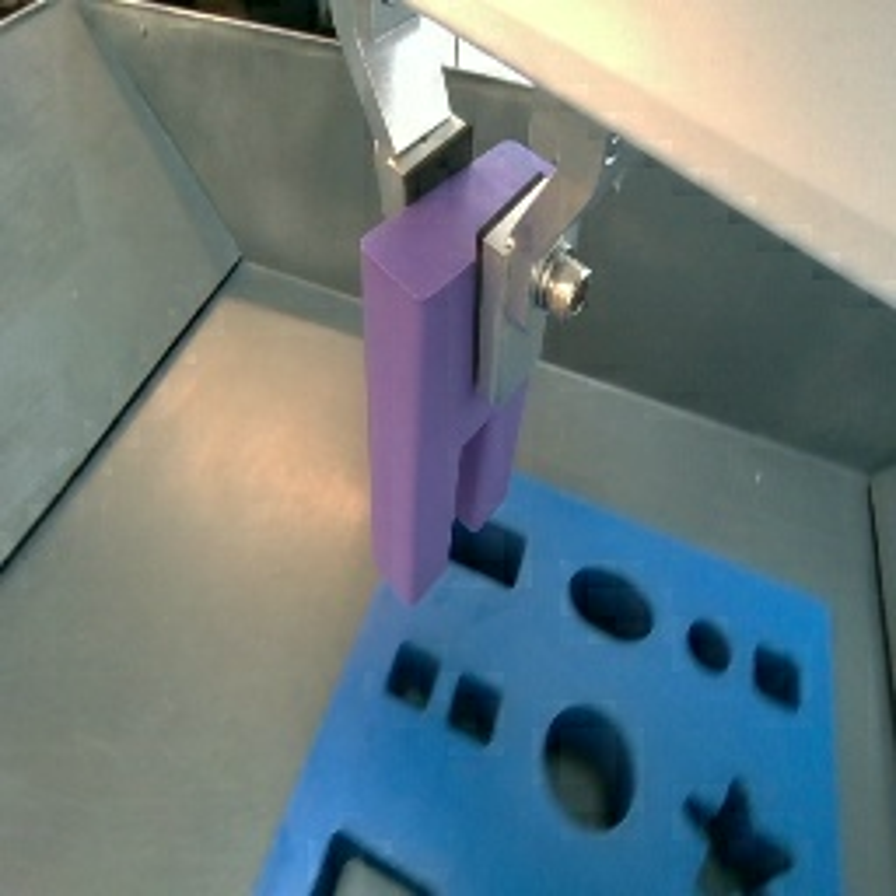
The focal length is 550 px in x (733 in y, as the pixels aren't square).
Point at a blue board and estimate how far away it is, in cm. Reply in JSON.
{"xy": [638, 708], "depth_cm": 26.6}
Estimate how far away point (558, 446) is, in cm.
41.1
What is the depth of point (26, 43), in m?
0.425
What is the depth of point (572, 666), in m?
0.276
